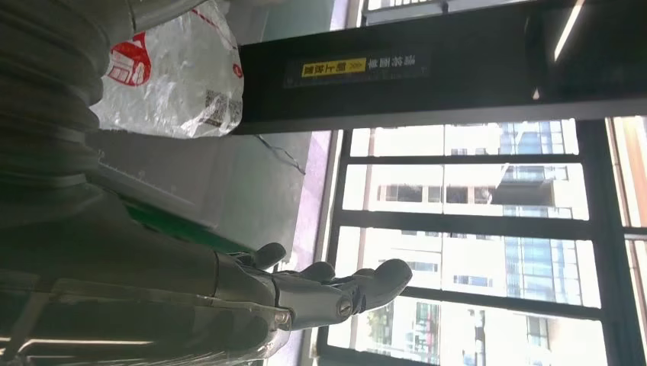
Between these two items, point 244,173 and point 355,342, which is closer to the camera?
point 244,173

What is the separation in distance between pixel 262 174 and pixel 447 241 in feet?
5.943

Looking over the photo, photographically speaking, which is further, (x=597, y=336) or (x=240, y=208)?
(x=597, y=336)

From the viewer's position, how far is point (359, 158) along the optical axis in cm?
251.1

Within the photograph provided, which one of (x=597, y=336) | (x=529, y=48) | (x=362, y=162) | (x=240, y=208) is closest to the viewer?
(x=529, y=48)

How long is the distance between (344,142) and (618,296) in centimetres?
187.1

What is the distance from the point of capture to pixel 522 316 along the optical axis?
1.821 m

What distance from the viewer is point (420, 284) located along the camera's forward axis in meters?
2.063

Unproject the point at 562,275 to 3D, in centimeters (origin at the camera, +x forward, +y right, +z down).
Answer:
(181.9, 134.5, 49.4)

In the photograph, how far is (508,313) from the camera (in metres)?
1.847

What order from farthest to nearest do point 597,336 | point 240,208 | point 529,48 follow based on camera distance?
point 597,336 → point 240,208 → point 529,48

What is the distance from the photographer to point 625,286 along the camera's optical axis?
1.697 meters

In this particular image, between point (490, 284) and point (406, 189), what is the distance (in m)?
0.788

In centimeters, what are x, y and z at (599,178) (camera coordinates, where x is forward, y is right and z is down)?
(190.5, 162.4, -5.5)

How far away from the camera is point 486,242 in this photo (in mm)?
2011

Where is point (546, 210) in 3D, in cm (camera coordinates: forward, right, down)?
(196.4, 135.3, 13.7)

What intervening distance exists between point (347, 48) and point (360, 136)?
2209 millimetres

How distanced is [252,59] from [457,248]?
6.427ft

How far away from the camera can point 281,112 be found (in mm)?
391

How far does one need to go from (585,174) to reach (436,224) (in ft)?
2.971

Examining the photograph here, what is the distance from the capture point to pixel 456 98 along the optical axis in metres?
0.346

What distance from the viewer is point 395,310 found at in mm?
2061

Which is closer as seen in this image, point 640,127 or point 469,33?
point 469,33
